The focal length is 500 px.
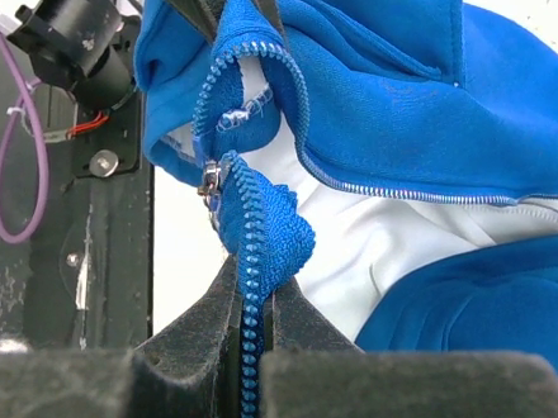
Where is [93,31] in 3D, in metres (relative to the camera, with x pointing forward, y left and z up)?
(0.424, 0.160, 0.153)

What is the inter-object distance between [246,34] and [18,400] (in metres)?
0.116

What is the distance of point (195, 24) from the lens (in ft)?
0.528

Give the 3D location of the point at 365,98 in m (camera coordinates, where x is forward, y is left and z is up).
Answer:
(0.194, -0.034, 0.044)

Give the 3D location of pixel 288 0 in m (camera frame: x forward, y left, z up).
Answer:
(0.186, -0.004, 0.079)

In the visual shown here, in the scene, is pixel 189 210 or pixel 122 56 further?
pixel 122 56

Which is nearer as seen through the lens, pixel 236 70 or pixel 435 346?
pixel 236 70

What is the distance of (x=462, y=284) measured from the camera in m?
0.350

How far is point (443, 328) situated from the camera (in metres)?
0.327

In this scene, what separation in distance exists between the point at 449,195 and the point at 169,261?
297 millimetres

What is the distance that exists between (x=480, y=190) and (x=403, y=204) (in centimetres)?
13.9

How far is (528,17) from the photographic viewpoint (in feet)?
1.607

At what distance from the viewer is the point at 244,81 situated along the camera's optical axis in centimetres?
13.8

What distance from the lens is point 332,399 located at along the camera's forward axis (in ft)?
0.103

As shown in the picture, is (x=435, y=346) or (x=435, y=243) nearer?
(x=435, y=346)

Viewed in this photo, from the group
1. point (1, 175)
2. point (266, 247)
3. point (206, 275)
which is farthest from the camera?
point (1, 175)

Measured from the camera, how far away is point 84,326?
45.4 centimetres

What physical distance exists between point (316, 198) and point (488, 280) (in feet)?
0.463

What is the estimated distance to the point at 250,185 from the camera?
129 millimetres

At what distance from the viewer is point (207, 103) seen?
0.132m

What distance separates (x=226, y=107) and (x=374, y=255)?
278 mm

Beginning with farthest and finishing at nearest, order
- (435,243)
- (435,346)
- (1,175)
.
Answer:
1. (1,175)
2. (435,243)
3. (435,346)

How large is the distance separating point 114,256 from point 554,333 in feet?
1.218
